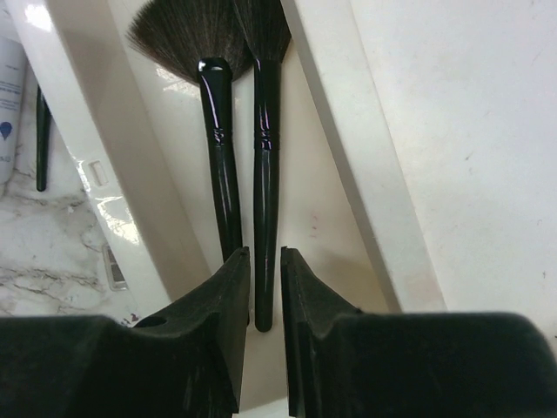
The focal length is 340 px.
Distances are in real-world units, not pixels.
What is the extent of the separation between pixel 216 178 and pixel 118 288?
0.249m

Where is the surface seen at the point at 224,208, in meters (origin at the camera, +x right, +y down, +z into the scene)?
(-0.030, -0.002, 0.183)

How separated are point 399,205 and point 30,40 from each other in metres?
0.141

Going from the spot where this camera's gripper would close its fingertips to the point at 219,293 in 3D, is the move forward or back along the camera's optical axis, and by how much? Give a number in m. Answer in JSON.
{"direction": "back", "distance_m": 0.056}

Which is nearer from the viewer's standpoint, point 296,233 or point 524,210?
point 524,210

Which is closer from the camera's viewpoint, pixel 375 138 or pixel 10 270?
pixel 375 138

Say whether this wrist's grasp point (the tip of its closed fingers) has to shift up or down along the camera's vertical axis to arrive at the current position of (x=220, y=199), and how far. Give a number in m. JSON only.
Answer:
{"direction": "up", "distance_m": 0.026}

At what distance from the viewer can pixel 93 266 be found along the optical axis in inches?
14.17

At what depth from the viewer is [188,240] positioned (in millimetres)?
186

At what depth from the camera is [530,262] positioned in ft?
0.433

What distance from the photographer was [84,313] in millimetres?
368

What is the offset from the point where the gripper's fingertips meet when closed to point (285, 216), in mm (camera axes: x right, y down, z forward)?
(8, -17, 52)

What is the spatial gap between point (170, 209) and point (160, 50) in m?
0.083

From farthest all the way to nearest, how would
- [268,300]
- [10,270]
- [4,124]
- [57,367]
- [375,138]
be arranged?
[10,270]
[4,124]
[268,300]
[375,138]
[57,367]

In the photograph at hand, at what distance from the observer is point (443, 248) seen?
0.128m

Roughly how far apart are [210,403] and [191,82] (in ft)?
0.537

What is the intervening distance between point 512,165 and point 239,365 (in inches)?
4.67

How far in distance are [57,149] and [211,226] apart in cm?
24.0

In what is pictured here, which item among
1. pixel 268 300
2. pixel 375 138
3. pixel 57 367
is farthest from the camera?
pixel 268 300

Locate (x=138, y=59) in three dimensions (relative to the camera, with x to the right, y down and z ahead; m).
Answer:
(-0.077, -0.082, 0.182)

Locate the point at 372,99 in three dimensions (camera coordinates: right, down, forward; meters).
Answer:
(0.029, -0.035, 0.107)

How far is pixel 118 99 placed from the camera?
0.154m

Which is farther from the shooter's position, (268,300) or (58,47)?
(268,300)

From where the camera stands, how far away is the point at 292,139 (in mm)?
193

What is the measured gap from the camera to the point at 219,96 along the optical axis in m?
0.176

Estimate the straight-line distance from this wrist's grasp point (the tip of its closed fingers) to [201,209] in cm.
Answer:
6.7

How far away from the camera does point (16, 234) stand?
349mm
